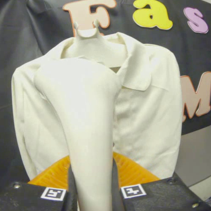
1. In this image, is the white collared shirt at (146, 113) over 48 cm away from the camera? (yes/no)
no
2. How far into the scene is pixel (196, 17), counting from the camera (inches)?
I'd estimate 21.0 in.
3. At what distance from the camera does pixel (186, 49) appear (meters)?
0.590 m, roughly.
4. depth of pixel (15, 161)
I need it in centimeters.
Depth: 38.2 cm.
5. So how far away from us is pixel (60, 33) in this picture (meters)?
I'd estimate 0.553 m.
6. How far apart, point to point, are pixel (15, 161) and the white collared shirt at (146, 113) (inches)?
About 19.1 in, straight-line.
